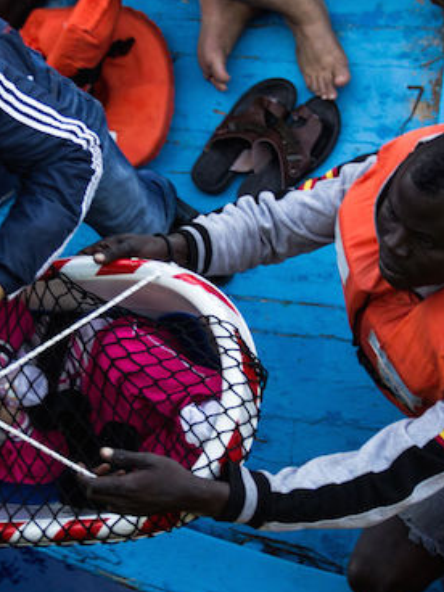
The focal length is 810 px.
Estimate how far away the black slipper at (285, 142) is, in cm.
218.4
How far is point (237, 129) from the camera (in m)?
2.260
